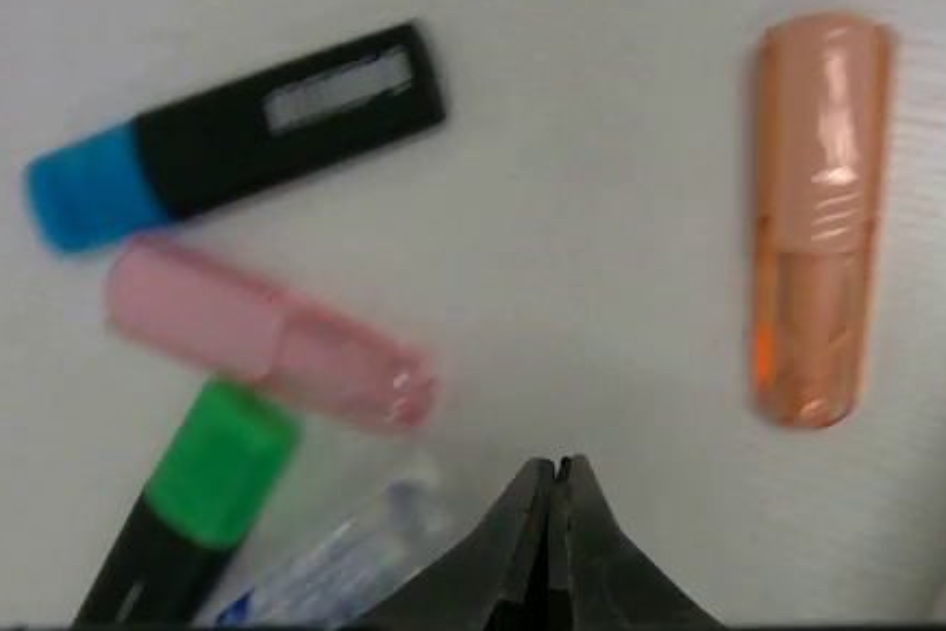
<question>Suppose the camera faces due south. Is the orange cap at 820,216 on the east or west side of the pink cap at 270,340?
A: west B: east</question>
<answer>A</answer>
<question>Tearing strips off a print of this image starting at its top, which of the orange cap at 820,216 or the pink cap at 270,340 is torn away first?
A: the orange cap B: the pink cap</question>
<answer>A</answer>
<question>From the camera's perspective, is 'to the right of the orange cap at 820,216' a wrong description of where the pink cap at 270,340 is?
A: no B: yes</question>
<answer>B</answer>
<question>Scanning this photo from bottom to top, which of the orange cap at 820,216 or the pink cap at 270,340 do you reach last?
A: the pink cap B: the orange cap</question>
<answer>B</answer>
